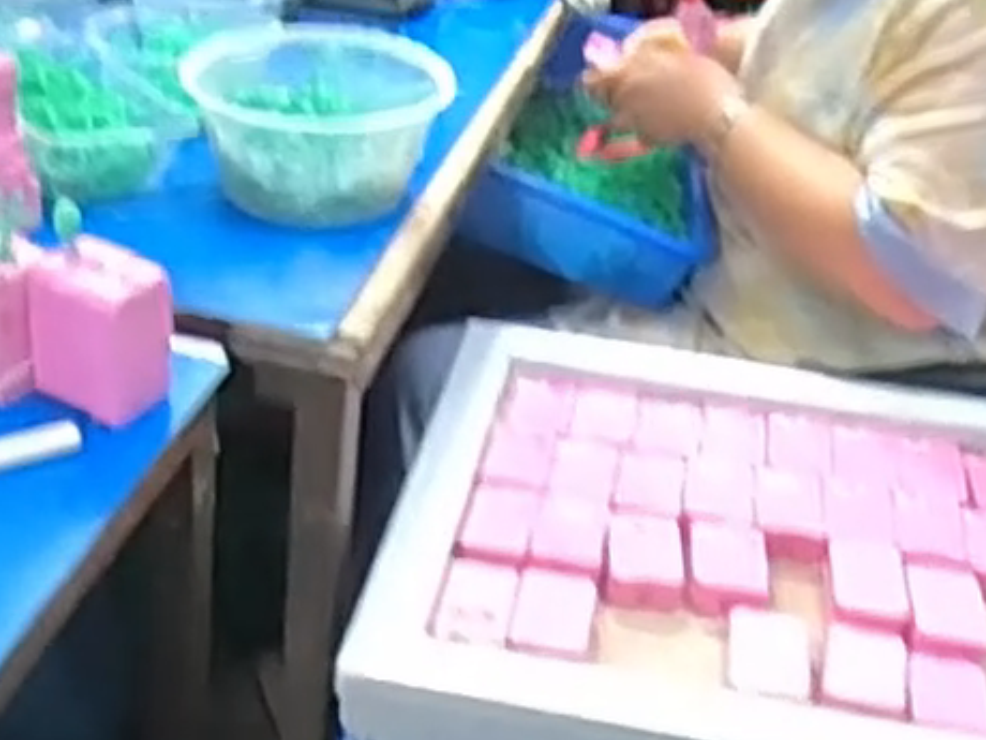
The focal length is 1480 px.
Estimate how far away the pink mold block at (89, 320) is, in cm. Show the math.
Opposite edges: (100, 239), (101, 425)
Real size ≈ 9.0 cm
Apparent size = √((101 - 100)² + (425 - 239)²) = 186 px
Distance from the camera = focal length × real size / apparent size = 1480 × 9.0 / 186 = 71.6 cm
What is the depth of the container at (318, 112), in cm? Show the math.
Opposite edges: (180, 83), (456, 83)
Real size ≈ 18.2 cm
Apparent size = 456 - 180 = 276 px
Distance from the camera = focal length × real size / apparent size = 1480 × 18.2 / 276 = 97.6 cm
